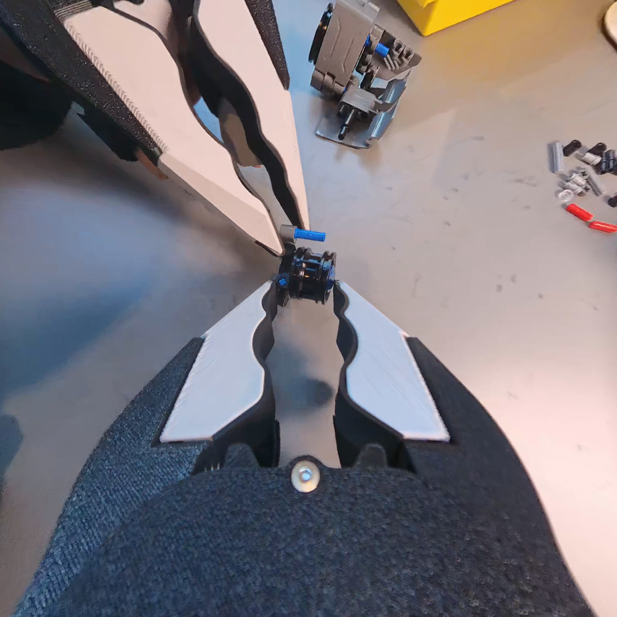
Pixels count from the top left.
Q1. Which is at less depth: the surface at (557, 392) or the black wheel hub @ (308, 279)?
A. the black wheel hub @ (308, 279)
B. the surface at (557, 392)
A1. A. the black wheel hub @ (308, 279)

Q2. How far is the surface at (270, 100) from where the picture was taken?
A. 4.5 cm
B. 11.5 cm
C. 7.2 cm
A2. B. 11.5 cm

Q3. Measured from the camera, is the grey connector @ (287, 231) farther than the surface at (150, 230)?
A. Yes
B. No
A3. B. No

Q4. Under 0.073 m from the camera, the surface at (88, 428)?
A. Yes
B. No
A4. B. No

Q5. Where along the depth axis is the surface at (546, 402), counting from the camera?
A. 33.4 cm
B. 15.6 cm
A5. B. 15.6 cm

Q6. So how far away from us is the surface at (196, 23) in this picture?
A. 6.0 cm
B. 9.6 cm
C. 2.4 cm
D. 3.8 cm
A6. B. 9.6 cm

